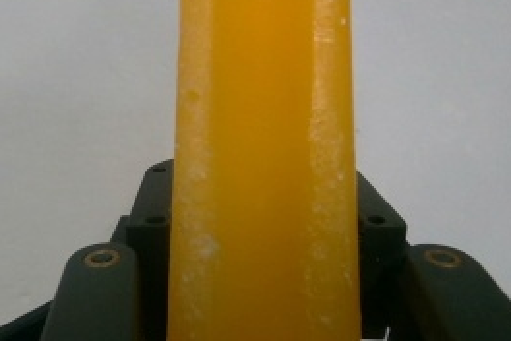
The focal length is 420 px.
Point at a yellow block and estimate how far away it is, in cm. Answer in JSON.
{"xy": [264, 291], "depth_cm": 7.1}
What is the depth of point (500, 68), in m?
0.203
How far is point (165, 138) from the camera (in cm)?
16.8
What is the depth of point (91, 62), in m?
0.169
